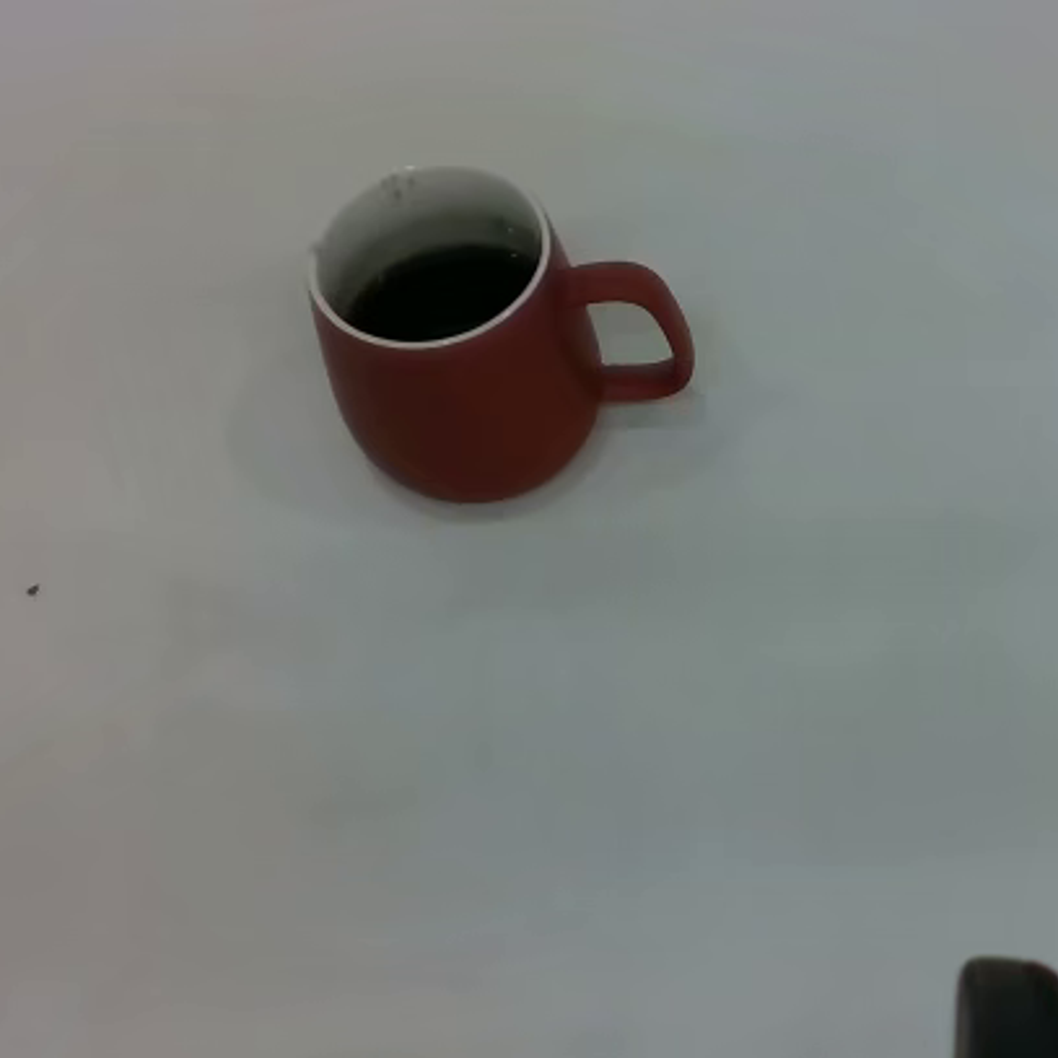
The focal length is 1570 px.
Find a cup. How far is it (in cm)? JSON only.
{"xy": [462, 390], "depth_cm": 51.5}
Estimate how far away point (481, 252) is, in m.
0.580
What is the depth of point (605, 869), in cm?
50.6
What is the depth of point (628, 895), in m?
0.502
